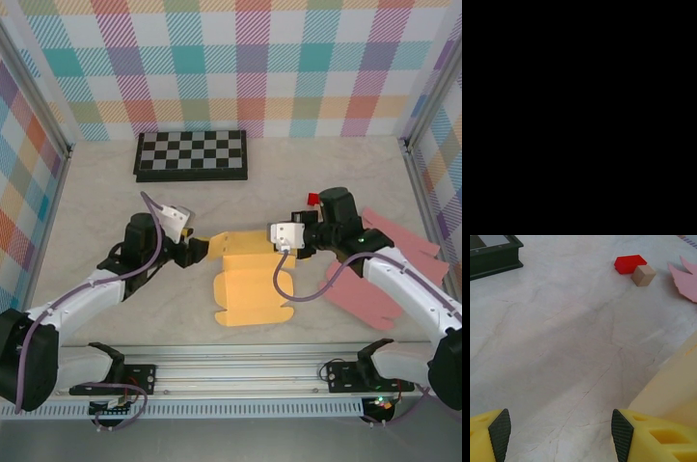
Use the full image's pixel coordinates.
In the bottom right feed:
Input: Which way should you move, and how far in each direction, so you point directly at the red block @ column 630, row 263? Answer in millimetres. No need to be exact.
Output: right by 151 millimeters; up by 64 millimeters
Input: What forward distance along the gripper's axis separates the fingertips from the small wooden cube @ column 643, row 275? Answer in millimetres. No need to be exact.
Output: 327 millimeters
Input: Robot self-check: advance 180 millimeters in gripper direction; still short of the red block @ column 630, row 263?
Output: yes
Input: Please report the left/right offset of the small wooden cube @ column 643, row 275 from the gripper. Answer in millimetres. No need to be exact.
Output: right by 168 millimeters
